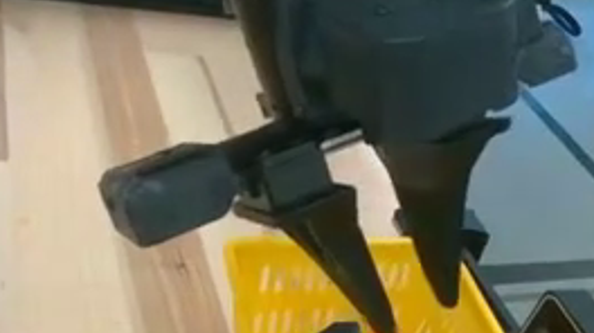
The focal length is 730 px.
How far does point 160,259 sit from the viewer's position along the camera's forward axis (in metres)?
0.40

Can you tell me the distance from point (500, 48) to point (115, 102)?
35.2 centimetres

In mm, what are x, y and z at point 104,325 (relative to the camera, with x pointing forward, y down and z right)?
(351, 73, -86)

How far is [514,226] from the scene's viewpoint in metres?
2.02

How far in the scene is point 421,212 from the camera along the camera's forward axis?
28.9cm

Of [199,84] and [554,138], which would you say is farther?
[554,138]

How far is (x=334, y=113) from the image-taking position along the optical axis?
0.818 feet

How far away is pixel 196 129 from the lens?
507 mm

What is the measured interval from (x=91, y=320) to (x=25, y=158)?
0.13 m

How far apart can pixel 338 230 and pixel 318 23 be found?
0.07m

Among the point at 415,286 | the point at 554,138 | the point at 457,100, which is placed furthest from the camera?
the point at 554,138

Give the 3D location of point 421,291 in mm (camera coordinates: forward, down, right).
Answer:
(362, 63, 63)

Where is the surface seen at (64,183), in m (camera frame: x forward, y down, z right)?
(0.434, 0.011, -0.125)

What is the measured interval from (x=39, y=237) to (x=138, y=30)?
256 mm

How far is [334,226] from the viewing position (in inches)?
10.26

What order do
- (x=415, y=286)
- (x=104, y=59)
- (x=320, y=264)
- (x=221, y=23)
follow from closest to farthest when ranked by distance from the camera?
1. (x=320, y=264)
2. (x=415, y=286)
3. (x=104, y=59)
4. (x=221, y=23)

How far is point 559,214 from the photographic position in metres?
2.13

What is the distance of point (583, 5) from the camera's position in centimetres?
404.8

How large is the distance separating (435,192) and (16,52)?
36.4 cm

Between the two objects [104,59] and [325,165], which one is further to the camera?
[104,59]

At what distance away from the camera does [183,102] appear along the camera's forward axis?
534 mm

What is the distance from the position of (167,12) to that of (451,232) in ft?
1.41

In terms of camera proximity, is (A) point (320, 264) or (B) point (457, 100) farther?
(A) point (320, 264)
